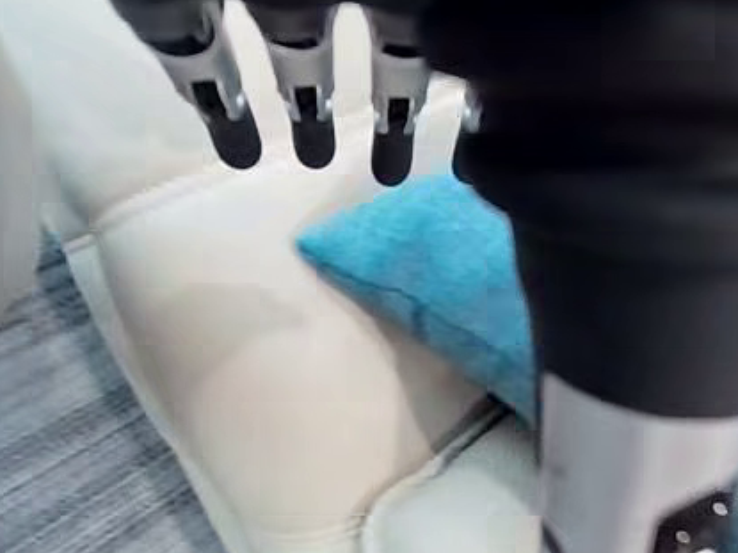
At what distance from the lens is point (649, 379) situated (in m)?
0.058

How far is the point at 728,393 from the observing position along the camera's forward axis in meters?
0.058

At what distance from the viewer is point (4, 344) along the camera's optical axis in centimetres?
53.3

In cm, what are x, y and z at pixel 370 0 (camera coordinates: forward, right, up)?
(6.7, 0.0, 3.4)

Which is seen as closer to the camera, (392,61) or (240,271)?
(392,61)

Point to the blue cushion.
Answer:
[427,269]

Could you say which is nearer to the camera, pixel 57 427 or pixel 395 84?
pixel 395 84

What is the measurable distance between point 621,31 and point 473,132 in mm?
23

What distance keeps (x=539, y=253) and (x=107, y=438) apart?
1.968 ft

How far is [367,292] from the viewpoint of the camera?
0.271 meters

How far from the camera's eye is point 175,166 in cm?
27.9

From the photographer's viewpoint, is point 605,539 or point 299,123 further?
point 299,123

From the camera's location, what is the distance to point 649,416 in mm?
60

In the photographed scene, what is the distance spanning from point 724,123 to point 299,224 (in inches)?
9.72

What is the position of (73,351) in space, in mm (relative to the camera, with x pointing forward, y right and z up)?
(557, -299, -76)

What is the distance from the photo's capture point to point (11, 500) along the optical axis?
1.714ft

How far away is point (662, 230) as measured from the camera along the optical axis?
5.1cm
